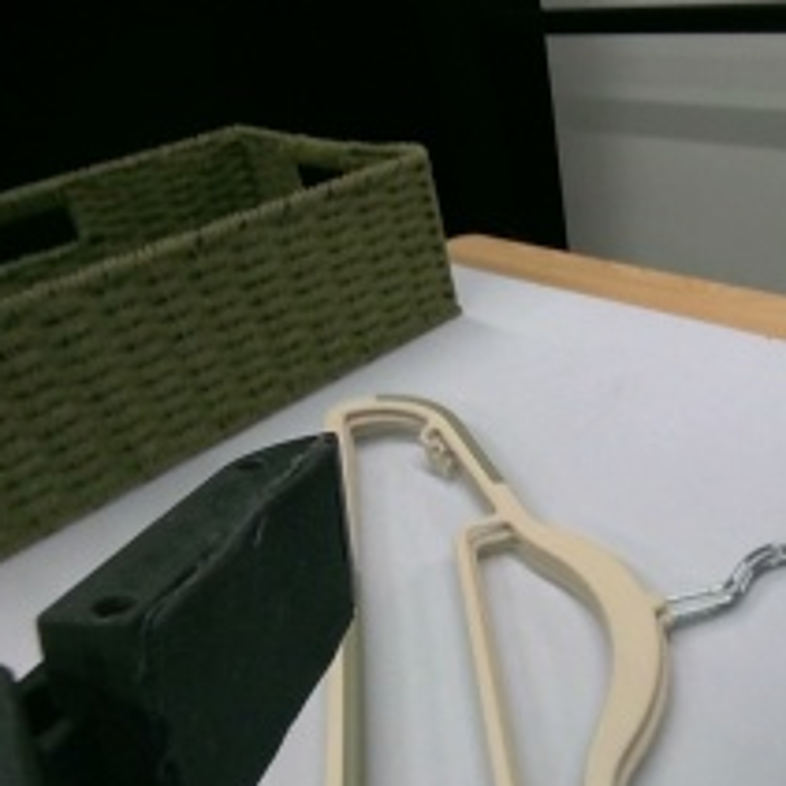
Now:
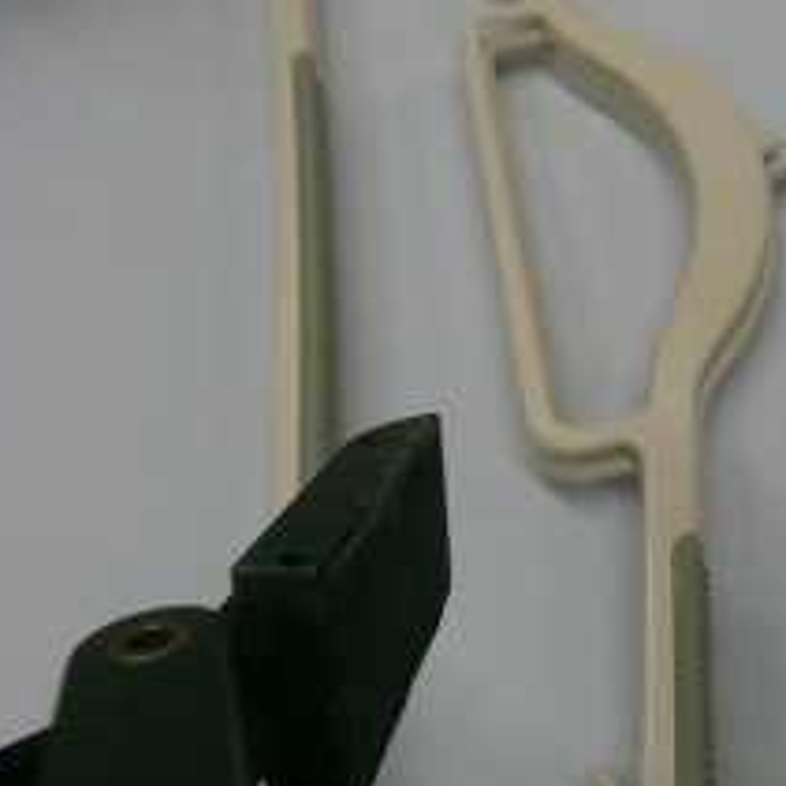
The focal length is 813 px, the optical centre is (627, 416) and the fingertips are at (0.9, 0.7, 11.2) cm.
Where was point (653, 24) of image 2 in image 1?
[584, 520]
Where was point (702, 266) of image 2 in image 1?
[617, 688]
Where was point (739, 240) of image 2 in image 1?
[640, 666]
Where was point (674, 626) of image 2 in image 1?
out of view
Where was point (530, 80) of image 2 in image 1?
[502, 563]
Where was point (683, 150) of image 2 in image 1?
[602, 608]
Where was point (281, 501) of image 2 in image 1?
out of view
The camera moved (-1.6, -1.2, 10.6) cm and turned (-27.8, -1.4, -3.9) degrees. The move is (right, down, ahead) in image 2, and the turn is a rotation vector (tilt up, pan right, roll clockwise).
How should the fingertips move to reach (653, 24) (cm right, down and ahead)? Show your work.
Same point in image 1: (584, 520)
Lens distortion: small
Without the rotation = (584, 520) rotated by (27.8, 1.4, 3.9) degrees = (609, 110)
Disparity in y = 110 − 24 = 86 px
Pixels from centre = 110 − 416 = -306 px
Depth = (focal length × move down − pixels from centre × move ahead) / disparity = (813 × (-1.2) − (-306) × 10.6) / 86 = (-975.6 − (-3243.6)) / 86 = 2268 / 86 = 26.4 cm
Right of the camera = (x − centre x) × depth / focal length = (653 − 627) × 26.4 / 813 = 0.8 cm
Down from the camera = (y − centre y) × depth / focal length = (24 − 416) × 26.4 / 813 = -12.7 cm
From the fingertips = (right, down, depth) − fingertips = (0.8, -12.7, 26.4) − (0.9, 0.7, 11.2) = (-0.1, -13.4, 15.2) cm
Between the fingers? no
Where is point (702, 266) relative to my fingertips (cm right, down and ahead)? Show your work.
Same point in image 1: (617, 688)
Lens distortion: small
Without the rotation = (617, 688) rotated by (27.8, 1.4, 3.9) degrees = (633, 283)
Disparity in x = 633 − 702 = -69 px
Pixels from centre = 633 − 627 = 6 px
Depth = (focal length × move right − pixels from centre × move ahead) / disparity = (813 × (-1.6) − 6 × 10.6) / (-69) = (-1300.8 − 63.6) / (-69) = -1364.4 / (-69) = 19.8 cm
Right of the camera = (x − centre x) × depth / focal length = (702 − 627) × 19.8 / 813 = 1.8 cm
Down from the camera = (y − centre y) × depth / focal length = (266 − 416) × 19.8 / 813 = -3.7 cm
From the fingertips = (right, down, depth) − fingertips = (1.8, -3.7, 19.8) − (0.9, 0.7, 11.2) = (0.9, -4.4, 8.6) cm
Between the fingers? no
